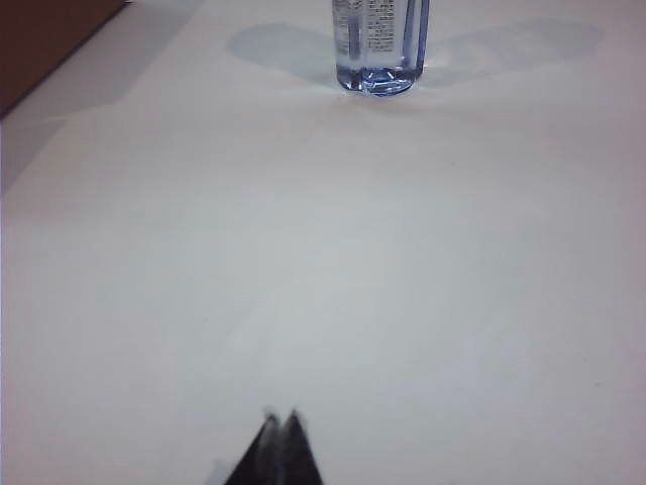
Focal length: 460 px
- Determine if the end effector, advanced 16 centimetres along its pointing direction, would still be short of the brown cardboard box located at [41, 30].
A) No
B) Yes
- B
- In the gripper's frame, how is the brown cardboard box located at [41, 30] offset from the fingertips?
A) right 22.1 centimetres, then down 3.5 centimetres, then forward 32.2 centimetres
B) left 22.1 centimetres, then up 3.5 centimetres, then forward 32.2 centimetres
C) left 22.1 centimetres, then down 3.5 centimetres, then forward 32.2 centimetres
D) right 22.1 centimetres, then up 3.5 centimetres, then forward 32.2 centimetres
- B
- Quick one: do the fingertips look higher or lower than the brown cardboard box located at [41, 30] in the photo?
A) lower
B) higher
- A
